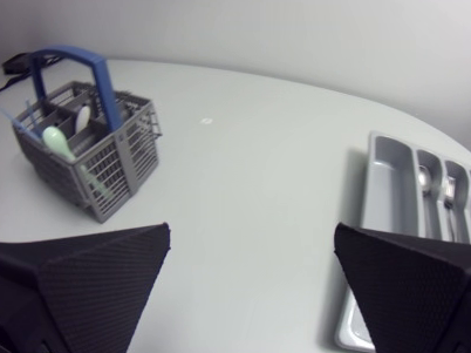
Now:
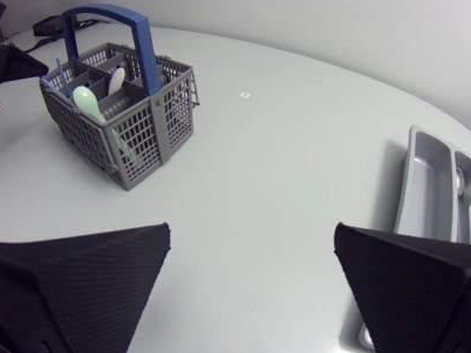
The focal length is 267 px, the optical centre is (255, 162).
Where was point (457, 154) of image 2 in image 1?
[419, 152]
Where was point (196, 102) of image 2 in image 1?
[158, 133]
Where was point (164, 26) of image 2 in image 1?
[130, 58]
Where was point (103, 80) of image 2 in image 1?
[70, 119]
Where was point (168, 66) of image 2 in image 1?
[129, 100]
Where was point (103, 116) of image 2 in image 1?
[73, 154]
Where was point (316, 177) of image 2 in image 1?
[280, 193]
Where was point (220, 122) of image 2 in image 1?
[184, 150]
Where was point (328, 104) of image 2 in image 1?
[287, 121]
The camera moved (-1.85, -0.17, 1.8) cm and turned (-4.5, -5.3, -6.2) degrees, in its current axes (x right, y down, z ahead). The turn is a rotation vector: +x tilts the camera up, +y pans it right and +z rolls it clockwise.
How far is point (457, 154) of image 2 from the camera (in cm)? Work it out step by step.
In image 1: (419, 152)
Lens distortion: too large to triangulate
Depth by eye ≈ 37.1 cm
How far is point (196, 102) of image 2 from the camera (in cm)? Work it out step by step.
In image 1: (158, 133)
Lens distortion: too large to triangulate
Depth by eye ≈ 37.4 cm
